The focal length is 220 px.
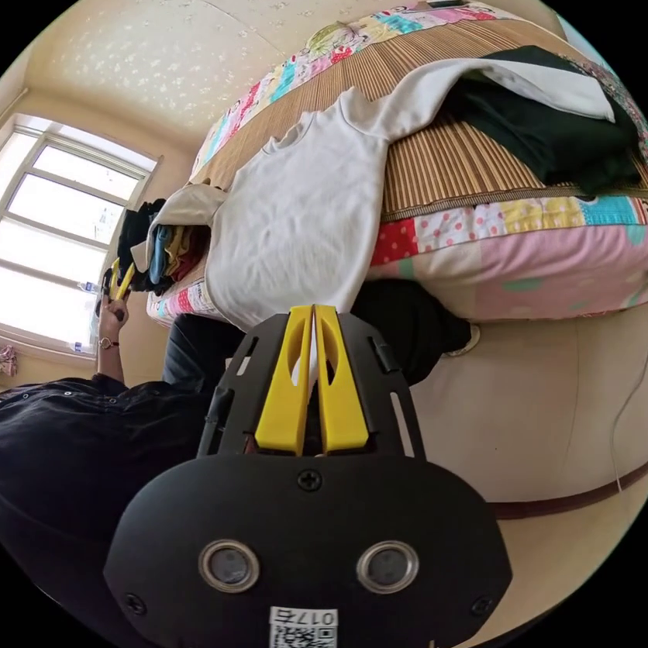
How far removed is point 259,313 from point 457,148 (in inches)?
20.49

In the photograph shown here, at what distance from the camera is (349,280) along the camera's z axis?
0.284 m

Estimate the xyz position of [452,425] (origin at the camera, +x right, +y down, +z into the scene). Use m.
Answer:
(0.497, 0.393, 0.712)

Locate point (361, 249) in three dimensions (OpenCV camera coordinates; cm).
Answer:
(5.2, -10.0, 28.3)

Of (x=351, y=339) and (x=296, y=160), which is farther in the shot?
(x=296, y=160)

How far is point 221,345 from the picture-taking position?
722 millimetres

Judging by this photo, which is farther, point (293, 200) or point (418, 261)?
point (293, 200)

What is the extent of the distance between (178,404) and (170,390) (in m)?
0.090

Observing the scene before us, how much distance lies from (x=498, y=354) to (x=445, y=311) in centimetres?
47.4

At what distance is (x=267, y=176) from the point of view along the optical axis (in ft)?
1.604

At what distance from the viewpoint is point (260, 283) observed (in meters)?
0.443

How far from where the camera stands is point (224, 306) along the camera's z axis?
562 millimetres

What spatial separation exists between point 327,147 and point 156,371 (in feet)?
6.744

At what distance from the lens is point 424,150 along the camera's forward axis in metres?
0.260

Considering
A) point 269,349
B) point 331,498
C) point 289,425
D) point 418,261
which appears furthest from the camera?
point 418,261

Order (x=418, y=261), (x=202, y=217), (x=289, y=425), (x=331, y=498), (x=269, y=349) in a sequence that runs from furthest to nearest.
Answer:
1. (x=202, y=217)
2. (x=418, y=261)
3. (x=269, y=349)
4. (x=289, y=425)
5. (x=331, y=498)

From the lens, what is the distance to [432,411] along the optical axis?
76.8 centimetres

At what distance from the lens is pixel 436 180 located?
0.246 metres

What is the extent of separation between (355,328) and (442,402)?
2.777ft

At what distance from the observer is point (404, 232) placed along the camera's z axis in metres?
0.278

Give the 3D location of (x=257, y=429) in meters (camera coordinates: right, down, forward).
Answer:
(-0.020, 0.033, 0.062)

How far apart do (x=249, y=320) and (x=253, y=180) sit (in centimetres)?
40.5

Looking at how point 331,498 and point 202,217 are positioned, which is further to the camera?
point 202,217
